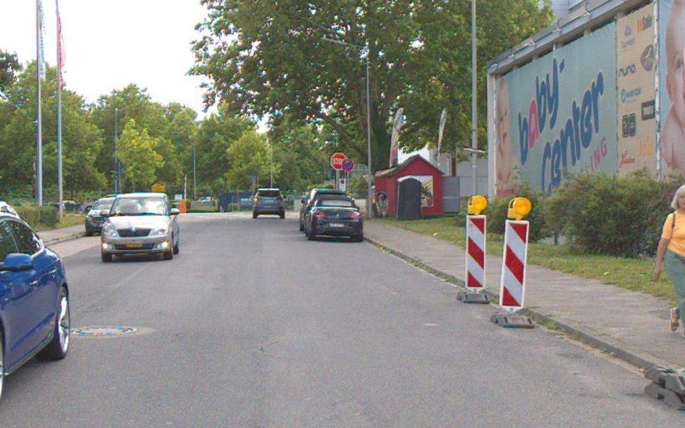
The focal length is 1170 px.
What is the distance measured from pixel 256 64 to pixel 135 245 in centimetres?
3920

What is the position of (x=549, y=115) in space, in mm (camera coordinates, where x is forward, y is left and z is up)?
(44529, -7845, 3568)

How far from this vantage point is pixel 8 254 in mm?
9354

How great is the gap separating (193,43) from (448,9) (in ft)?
58.0

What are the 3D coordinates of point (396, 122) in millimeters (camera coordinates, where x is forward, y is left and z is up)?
(63053, -2922, 4704)

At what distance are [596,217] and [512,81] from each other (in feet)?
87.8

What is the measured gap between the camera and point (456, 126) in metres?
66.2

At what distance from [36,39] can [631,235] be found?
39197mm

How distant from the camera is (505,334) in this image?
13.3 meters

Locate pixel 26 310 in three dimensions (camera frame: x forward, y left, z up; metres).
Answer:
(9.29, 2.51, -0.73)

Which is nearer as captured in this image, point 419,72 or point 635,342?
point 635,342

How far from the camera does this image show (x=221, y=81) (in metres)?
67.3

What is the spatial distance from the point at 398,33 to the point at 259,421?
51500 millimetres

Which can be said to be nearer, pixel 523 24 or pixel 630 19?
pixel 630 19

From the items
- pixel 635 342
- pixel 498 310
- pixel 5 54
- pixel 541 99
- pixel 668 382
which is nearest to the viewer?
pixel 668 382

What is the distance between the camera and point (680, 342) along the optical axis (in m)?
11.9

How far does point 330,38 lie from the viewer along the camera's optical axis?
2618 inches

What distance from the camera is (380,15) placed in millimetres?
69310

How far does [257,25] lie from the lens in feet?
190

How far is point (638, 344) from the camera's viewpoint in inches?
463

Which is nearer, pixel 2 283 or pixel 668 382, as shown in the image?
pixel 2 283

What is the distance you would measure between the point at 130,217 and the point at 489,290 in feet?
39.1

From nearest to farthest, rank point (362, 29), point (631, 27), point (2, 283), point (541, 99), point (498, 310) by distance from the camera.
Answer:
point (2, 283) < point (498, 310) < point (631, 27) < point (541, 99) < point (362, 29)
